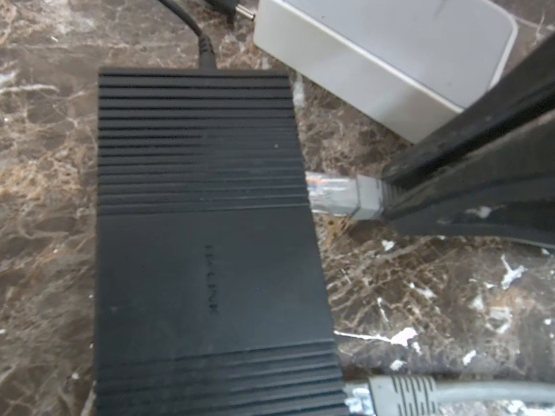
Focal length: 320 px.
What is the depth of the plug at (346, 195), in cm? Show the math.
True size ~ 1.4 cm
Endpoints: (345, 217), (348, 177)
Size in the image = sqrt((348 - 345)**2 + (217 - 177)**2) = 40 px
Depth = focal length * true size / size in the image = 320 * 1.4 / 40 = 11.2 cm
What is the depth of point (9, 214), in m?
0.117
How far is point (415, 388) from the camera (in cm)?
10.4
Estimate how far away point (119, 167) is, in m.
0.095
